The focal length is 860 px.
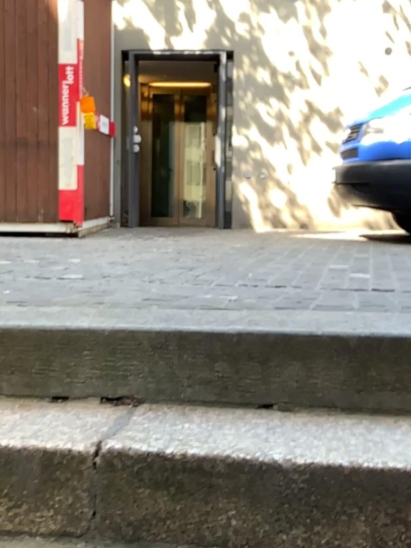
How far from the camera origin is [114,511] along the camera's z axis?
1.49 meters

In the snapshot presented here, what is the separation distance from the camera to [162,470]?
1457 millimetres

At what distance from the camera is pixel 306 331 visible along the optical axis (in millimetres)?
1727

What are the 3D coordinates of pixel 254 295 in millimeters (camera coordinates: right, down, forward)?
(130, 56, 2264)

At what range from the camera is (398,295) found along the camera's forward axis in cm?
216

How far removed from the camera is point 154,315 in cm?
195

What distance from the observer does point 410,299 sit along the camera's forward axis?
2108 mm

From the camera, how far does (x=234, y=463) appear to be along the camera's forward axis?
1.43 m

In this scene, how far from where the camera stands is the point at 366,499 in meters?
1.41

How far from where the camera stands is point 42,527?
151 centimetres
